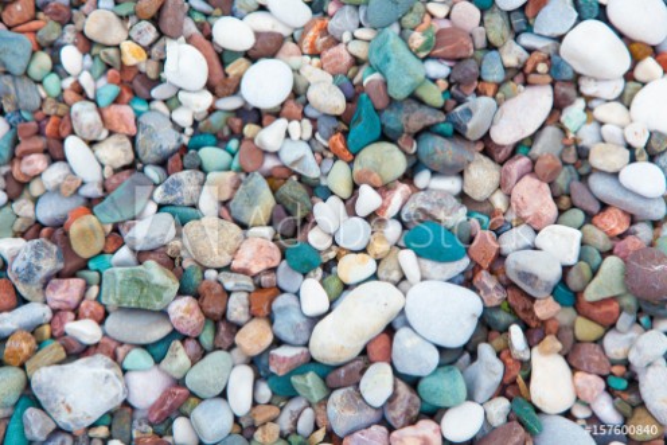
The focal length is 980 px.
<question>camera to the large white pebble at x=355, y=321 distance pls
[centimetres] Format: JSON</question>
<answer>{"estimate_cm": 45.1}</answer>
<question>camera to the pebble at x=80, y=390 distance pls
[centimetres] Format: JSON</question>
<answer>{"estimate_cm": 44.4}</answer>
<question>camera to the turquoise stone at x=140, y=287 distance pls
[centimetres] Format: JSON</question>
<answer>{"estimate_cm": 45.2}</answer>
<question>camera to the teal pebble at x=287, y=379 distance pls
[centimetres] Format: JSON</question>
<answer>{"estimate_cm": 45.6}</answer>
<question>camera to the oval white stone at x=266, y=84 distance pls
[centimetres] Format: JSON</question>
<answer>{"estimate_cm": 47.3}</answer>
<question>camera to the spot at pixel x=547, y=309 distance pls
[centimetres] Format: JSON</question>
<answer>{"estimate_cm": 45.5}</answer>
